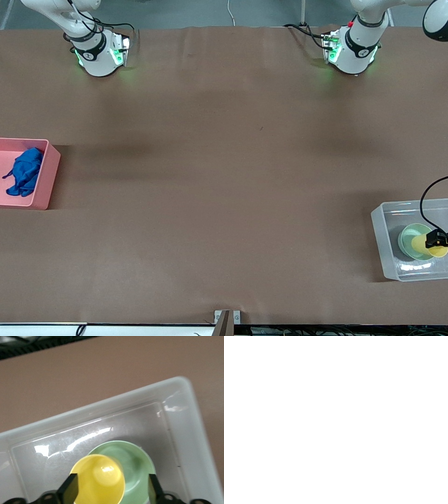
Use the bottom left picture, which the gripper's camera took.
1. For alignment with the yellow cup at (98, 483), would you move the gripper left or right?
Left.
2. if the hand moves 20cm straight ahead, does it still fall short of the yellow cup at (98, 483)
No.
